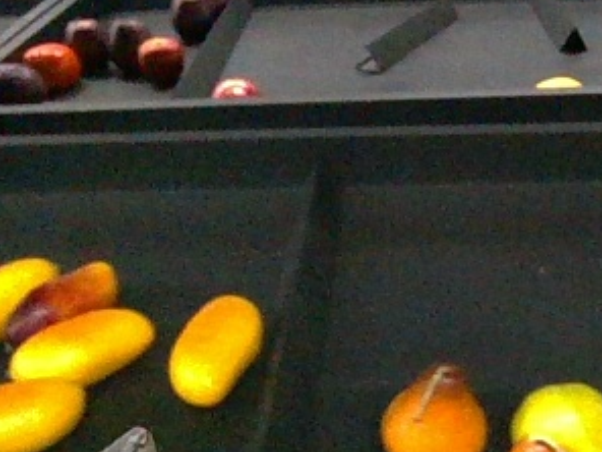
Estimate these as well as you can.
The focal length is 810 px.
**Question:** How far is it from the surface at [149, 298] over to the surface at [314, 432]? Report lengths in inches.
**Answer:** They're about 10.5in apart.

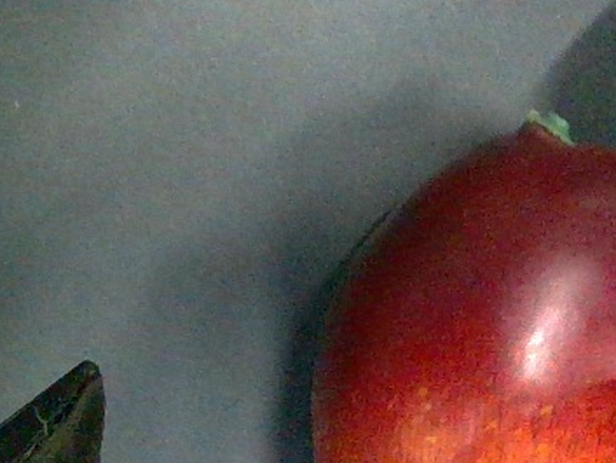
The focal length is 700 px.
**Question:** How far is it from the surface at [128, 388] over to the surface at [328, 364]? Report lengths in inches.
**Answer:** They're about 2.3in apart.

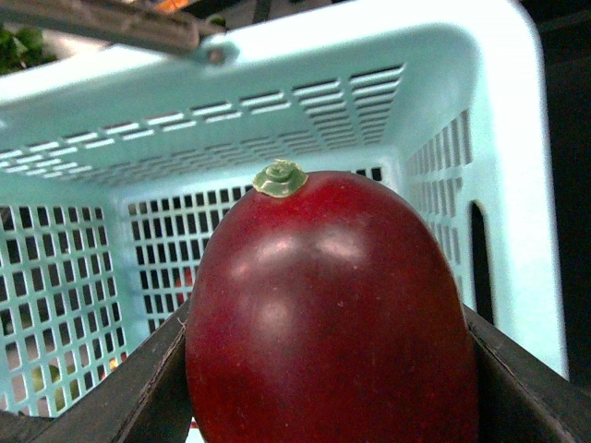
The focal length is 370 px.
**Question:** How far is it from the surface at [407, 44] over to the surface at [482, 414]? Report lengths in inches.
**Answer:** They're about 5.4in apart.

